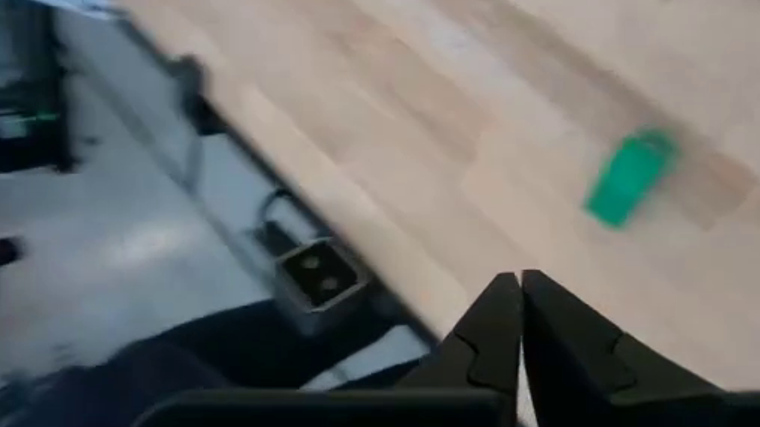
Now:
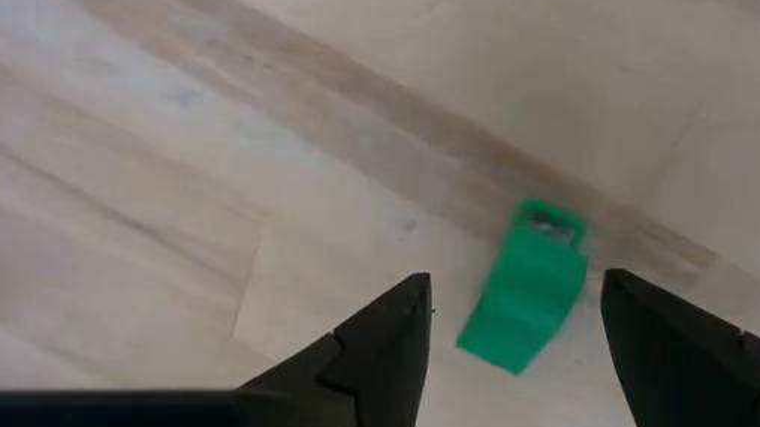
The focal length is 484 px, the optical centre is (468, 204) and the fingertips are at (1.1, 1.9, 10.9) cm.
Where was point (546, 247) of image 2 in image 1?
[643, 152]
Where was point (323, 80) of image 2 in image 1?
[535, 40]
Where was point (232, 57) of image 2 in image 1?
[491, 25]
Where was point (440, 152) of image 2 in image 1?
[594, 89]
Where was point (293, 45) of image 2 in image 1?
[524, 20]
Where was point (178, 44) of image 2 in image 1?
[468, 16]
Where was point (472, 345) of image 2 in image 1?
[592, 203]
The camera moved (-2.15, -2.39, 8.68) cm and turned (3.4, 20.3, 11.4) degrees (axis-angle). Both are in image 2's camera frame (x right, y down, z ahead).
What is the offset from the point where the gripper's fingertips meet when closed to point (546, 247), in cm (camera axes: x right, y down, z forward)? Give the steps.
Same point in image 1: (643, 152)
Lens distortion: small
Without the rotation = (643, 152) rotated by (-3.4, -20.3, -11.4) degrees = (455, 168)
Shift in x = 455 - 546 = -91 px
Pixels from centre = 455 - 468 = -13 px
Depth = (focal length · move right - pixels from centre · move ahead) / shift = (484 · (-2.15) - (-13) · 8.68) / (-91) = (-1040.6 - (-112.84)) / (-91) = -927.76 / (-91) = 10.2 cm
Right of the camera = (x - centre x) · depth / focal length = (546 - 468) · 10.2 / 484 = 1.6 cm
Down from the camera = (y - centre y) · depth / focal length = (247 - 204) · 10.2 / 484 = 0.9 cm
Offset = (right, down, depth) - fingertips = (1.6, 0.9, 10.2) - (1.1, 1.9, 10.9) = (0.5, -1.0, -0.7) cm
Would closing now pinch that exact spot? maybe
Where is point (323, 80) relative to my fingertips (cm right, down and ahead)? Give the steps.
Same point in image 1: (535, 40)
Lens distortion: small, but the parallax is too slight for a reliable depth
Estimated depth ≈ 11.2 cm
Right of the camera = (x - centre x) · depth / focal length = (323 - 468) · 11.2 / 484 = -3.4 cm
Down from the camera = (y - centre y) · depth / focal length = (80 - 204) · 11.2 / 484 = -2.9 cm
Offset = (right, down, depth) - fingertips = (-3.4, -2.9, 11.2) - (1.1, 1.9, 10.9) = (-4.5, -4.8, 0.3) cm
Would closing now pinch that exact spot? no
